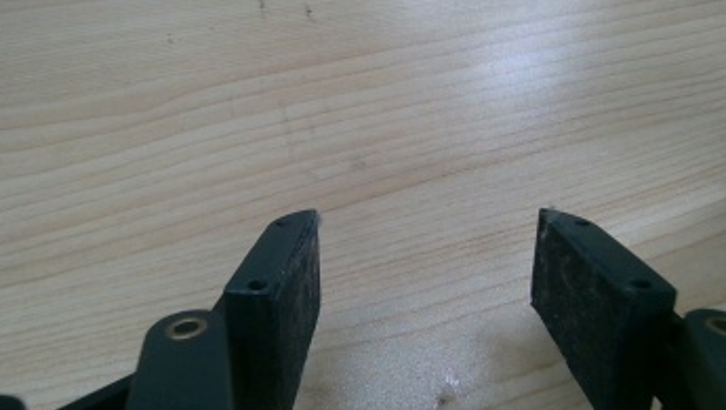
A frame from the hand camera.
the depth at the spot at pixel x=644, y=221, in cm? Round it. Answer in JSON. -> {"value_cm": 14}
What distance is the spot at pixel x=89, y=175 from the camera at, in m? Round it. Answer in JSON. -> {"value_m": 0.16}
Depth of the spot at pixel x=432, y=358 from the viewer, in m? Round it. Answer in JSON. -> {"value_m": 0.12}
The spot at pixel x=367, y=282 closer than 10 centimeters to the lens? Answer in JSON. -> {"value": false}
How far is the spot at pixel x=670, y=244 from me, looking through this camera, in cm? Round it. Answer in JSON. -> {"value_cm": 13}
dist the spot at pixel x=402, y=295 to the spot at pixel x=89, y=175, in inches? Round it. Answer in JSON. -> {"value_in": 5}
